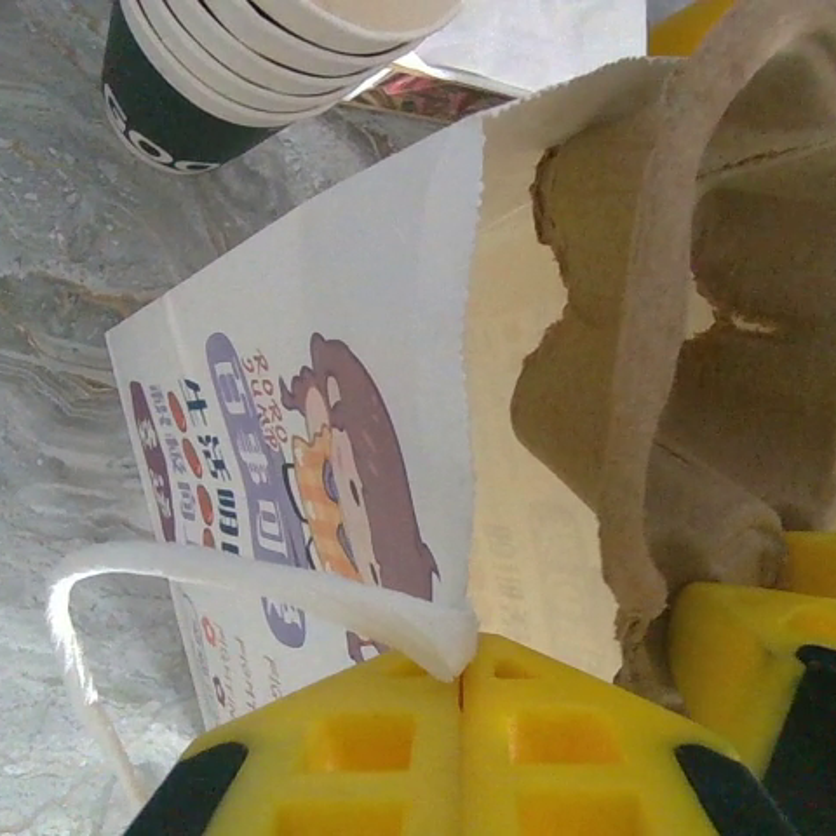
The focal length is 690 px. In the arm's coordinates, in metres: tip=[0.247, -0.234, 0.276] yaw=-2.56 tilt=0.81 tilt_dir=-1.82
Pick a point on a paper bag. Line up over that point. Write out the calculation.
Paper bag: at (354, 300)
Spot straight below the gripper: (94, 530)
Offset right in the picture ≈ -0.004 m
Offset up in the picture ≈ 0.056 m
Picture right, in the arm's axes = (cos(yaw), sin(yaw)) = (cos(-2.56), sin(-2.56)) = (-0.836, -0.549)
Picture up, in the arm's axes = (-sin(yaw), cos(yaw)) = (0.549, -0.836)
Move = offset right × picture right + offset up × picture up = -0.004 × (-0.836, -0.549) + 0.056 × (0.549, -0.836) = (0.034, -0.045) m
New position = tip + move = (0.247, -0.234) + (0.034, -0.045) = (0.281, -0.279) m
Length of the move = √(0.034² + (-0.045)²) = 0.056 m
Already lined up (within 0.02 m)? 0.056 ≥ 0.02, so no
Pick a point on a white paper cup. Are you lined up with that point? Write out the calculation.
White paper cup: at (326, 65)
Spot straight below the gripper: (94, 530)
Offset right in the picture ≈ 0.030 m
Offset up in the picture ≈ 0.147 m
Picture right, in the arm's axes = (cos(yaw), sin(yaw)) = (cos(-2.56), sin(-2.56)) = (-0.836, -0.549)
Picture up, in the arm's axes = (-sin(yaw), cos(yaw)) = (0.549, -0.836)
Move = offset right × picture right + offset up × picture up = 0.030 × (-0.836, -0.549) + 0.147 × (0.549, -0.836) = (0.056, -0.139) m
New position = tip + move = (0.247, -0.234) + (0.056, -0.139) = (0.303, -0.373) m
Length of the move = √(0.056² + (-0.139)²) = 0.150 m
Lined up (within 0.02 m)? 0.150 ≥ 0.02, so no
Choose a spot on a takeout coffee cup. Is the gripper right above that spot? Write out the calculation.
Takeout coffee cup: at (175, 122)
Spot straight below the gripper: (94, 530)
Offset right in the picture ≈ 0.010 m
Offset up in the picture ≈ 0.160 m
Picture right, in the arm's axes = (cos(yaw), sin(yaw)) = (cos(-2.56), sin(-2.56)) = (-0.836, -0.549)
Picture up, in the arm's axes = (-sin(yaw), cos(yaw)) = (0.549, -0.836)
Move = offset right × picture right + offset up × picture up = 0.010 × (-0.836, -0.549) + 0.160 × (0.549, -0.836) = (0.079, -0.139) m
New position = tip + move = (0.247, -0.234) + (0.079, -0.139) = (0.326, -0.373) m
Length of the move = √(0.079² + (-0.139)²) = 0.160 m
Lined up (within 0.02 m)? 0.160 ≥ 0.02, so no
